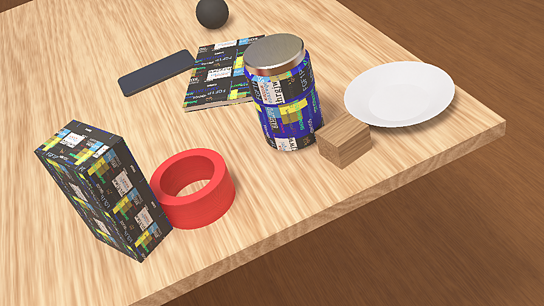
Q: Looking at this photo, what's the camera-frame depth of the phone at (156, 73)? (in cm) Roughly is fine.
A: 100 centimeters.
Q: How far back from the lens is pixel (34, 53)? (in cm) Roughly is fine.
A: 122 centimeters.
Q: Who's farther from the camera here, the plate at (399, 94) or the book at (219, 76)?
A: The book.
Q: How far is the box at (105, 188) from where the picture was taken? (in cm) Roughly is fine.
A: 59 centimeters.
